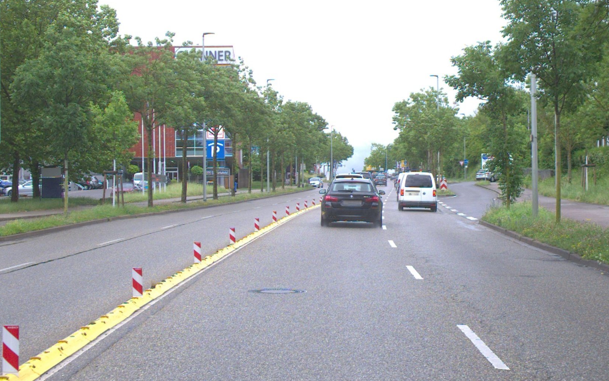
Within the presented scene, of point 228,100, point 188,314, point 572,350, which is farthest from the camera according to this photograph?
point 228,100

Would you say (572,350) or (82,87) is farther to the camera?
(82,87)

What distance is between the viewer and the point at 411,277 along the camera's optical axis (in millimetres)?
19069

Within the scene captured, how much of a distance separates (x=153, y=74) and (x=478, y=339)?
58.8 meters

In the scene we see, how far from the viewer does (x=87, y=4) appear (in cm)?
6828

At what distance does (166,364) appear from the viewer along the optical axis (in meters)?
10.2

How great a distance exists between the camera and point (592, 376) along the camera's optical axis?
996cm

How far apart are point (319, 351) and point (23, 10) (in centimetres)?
5871

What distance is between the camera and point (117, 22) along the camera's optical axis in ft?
239

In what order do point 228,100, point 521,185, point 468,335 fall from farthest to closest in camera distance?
point 228,100, point 521,185, point 468,335

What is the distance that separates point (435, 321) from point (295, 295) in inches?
123

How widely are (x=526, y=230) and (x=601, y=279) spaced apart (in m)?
14.5

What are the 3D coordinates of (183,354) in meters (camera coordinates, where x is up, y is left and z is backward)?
(-1.39, 1.03, -10.85)

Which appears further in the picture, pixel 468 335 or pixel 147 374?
pixel 468 335

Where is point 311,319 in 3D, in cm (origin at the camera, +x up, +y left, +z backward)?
(-137, -8, -1359)

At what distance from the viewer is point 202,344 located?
11340 millimetres

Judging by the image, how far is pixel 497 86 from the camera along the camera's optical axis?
41543mm

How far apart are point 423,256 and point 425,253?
4.21ft

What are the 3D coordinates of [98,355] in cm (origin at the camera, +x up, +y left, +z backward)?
(-137, 172, -1061)

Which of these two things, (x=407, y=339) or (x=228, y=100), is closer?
(x=407, y=339)

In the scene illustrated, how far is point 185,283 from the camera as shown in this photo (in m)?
17.6

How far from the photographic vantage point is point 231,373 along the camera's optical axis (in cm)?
988

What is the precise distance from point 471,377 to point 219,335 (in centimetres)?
317
